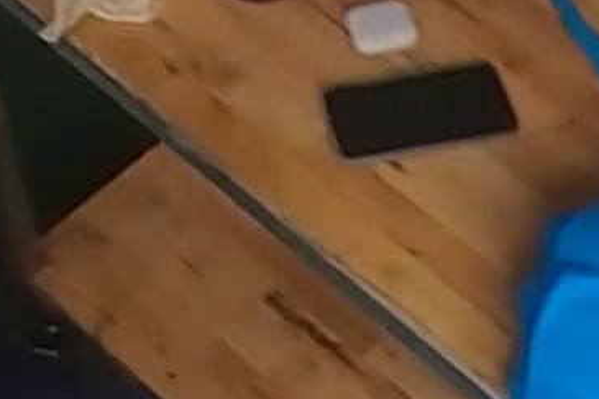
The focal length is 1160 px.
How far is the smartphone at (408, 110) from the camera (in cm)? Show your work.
Opposite edges: (328, 124), (507, 93)
True size across the line of sight ≈ 14.1 cm
Size in the image = √((507 - 328)² + (124 - 93)²) = 182 px
Distance from the camera = focal length × true size / size in the image = 1160 × 14.1 / 182 = 89.9 cm
